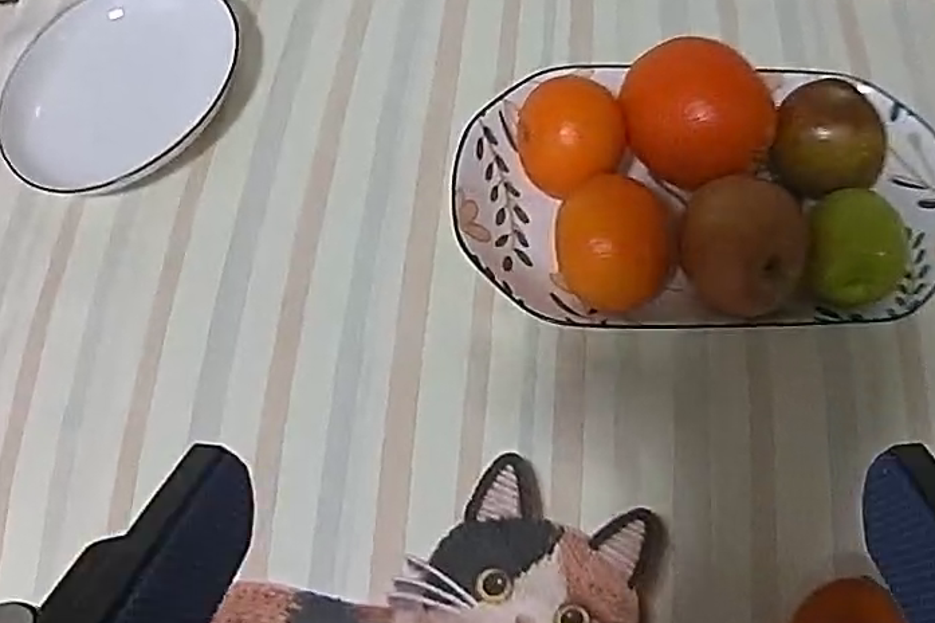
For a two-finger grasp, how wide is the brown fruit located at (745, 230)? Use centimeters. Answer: about 5.8 cm
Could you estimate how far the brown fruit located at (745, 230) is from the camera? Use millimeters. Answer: about 357 mm
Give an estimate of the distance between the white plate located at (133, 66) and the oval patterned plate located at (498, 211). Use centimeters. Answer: about 27.4 cm
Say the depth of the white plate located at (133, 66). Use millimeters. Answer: about 489 mm
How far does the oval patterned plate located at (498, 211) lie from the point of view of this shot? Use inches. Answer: about 17.0 in
